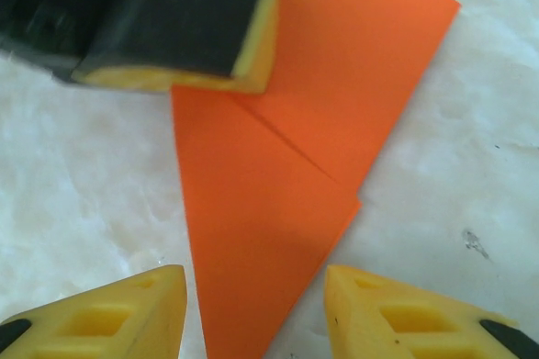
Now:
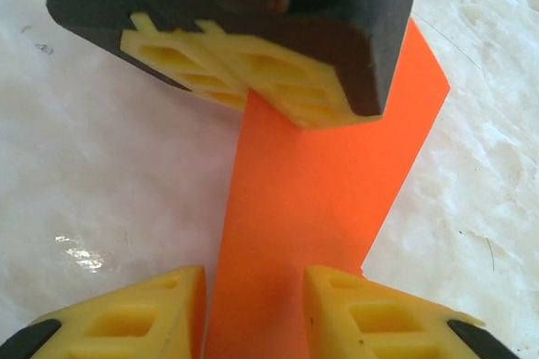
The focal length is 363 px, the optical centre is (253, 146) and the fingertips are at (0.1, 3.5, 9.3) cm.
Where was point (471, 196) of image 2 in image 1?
[514, 106]
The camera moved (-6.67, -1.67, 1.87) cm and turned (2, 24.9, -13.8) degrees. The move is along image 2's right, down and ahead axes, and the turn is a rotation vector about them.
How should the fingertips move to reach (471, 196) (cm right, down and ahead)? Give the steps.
In image 1: (514, 106)
Lens distortion: small
Corrected for the turn = (514, 106) rotated by (-2, -24.9, 13.8) degrees = (324, 160)
Shift in x = 324 - 471 = -147 px
Pixels from centre = 324 - 253 = 71 px
Depth = (focal length × move right - pixels from centre × move ahead) / shift = (363 × (-6.67) - 71 × 1.87) / (-147) = (-2421.21 - 132.77) / (-147) = -2553.98 / (-147) = 17.4 cm
Right of the camera = (x - centre x) × depth / focal length = (471 - 253) × 17.4 / 363 = 10.4 cm
Down from the camera = (y - centre y) × depth / focal length = (196 - 146) × 17.4 / 363 = 2.4 cm
From the fingertips = (right, down, depth) - fingertips = (10.4, 2.4, 17.4) - (0.1, 3.5, 9.3) = (10.3, -1.1, 8.1) cm
Is that point where the fingertips would close? no
